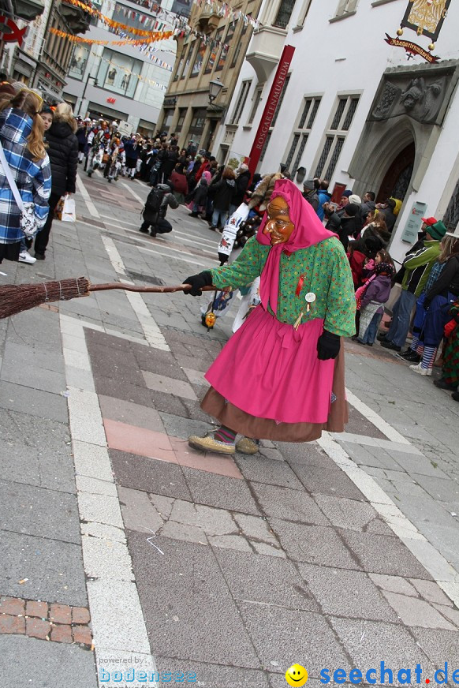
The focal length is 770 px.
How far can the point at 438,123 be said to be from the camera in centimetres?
1433

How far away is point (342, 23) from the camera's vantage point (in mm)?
20589

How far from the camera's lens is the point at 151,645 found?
294 cm

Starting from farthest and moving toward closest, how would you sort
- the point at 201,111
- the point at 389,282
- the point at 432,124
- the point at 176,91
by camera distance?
1. the point at 176,91
2. the point at 201,111
3. the point at 432,124
4. the point at 389,282

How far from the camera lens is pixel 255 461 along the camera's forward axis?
527cm

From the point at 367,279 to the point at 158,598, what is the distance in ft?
26.5

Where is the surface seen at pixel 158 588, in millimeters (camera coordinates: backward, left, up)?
(-3342, 306, -1057)

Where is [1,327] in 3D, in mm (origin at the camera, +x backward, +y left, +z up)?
(-5958, 1757, 125)

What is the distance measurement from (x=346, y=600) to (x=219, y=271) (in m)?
2.29

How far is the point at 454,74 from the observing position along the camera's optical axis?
45.8 ft

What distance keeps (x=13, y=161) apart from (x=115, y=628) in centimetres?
429

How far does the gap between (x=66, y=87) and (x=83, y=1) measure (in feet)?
80.1

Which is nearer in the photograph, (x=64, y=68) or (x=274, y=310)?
(x=274, y=310)

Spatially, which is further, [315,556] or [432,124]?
[432,124]

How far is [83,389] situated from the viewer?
540cm

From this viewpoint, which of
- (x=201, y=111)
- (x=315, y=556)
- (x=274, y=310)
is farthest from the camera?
(x=201, y=111)

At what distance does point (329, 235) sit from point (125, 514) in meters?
2.06

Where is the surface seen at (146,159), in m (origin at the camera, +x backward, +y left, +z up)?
(-29.68, 3.20, 7.09)

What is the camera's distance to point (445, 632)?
3.71 metres

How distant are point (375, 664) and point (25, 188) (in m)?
4.60

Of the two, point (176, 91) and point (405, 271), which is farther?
point (176, 91)

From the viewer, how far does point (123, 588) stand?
325cm

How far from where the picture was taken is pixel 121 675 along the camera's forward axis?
2.72 meters
